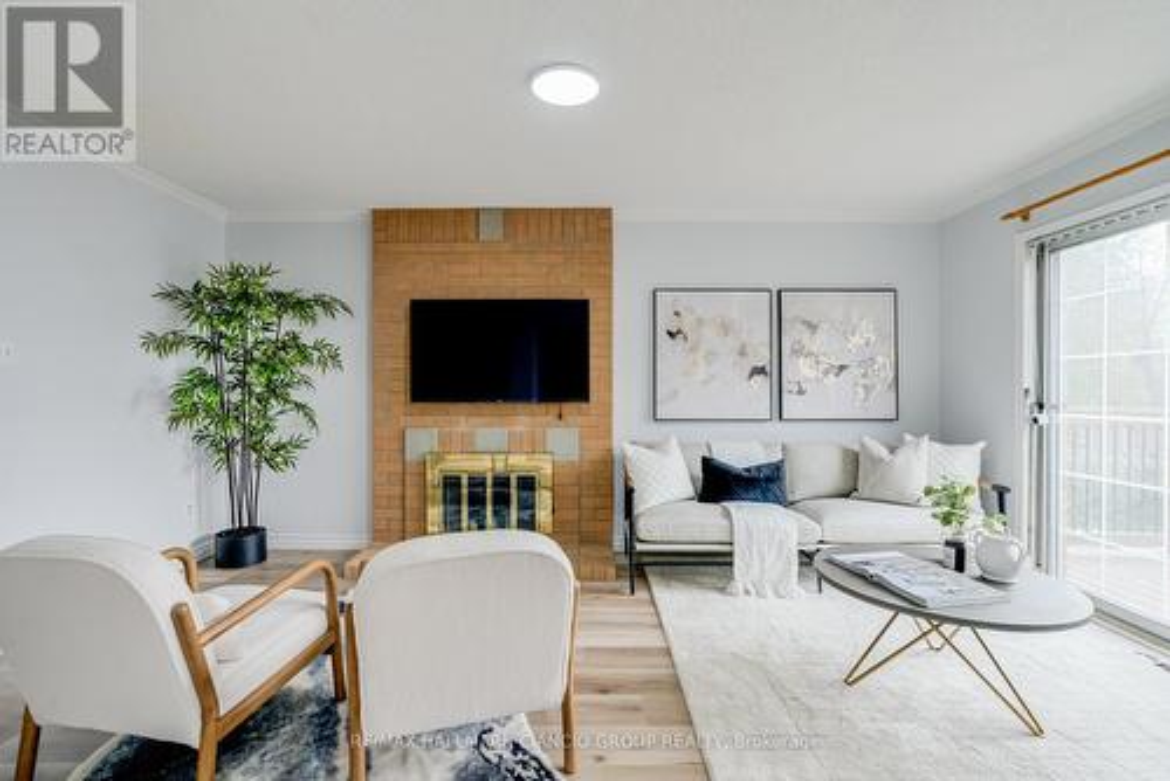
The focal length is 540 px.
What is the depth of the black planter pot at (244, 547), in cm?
354.9
